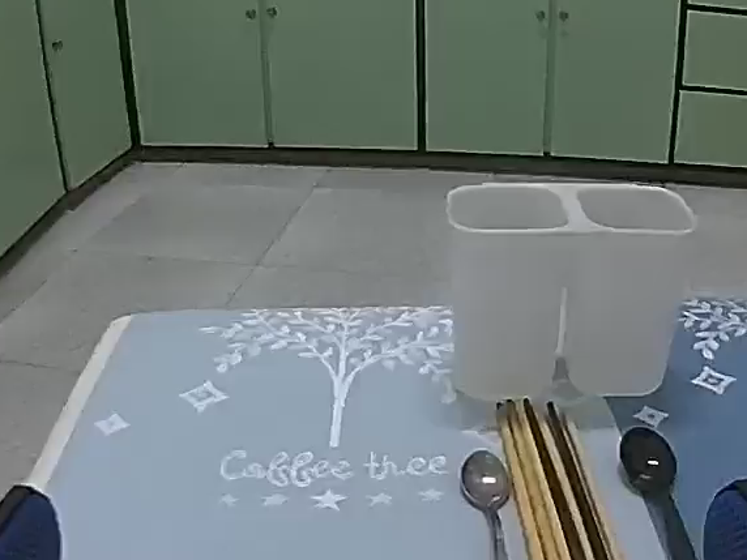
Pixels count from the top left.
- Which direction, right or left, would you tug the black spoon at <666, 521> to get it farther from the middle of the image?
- Right
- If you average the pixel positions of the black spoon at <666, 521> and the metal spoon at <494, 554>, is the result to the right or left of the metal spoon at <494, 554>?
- Right
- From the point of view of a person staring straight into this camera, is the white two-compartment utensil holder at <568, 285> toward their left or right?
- Left
